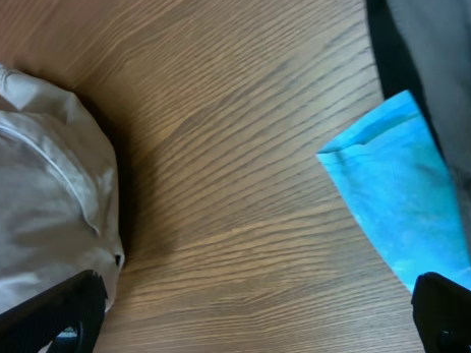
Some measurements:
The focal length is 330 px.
[request] Do we move right or left to line up with the cloth at x=27, y=200?
[reply] Left
[request] How far ahead of the fingertips, along the gripper's axis, is the cloth at x=27, y=200?
[reply] 15.4 cm
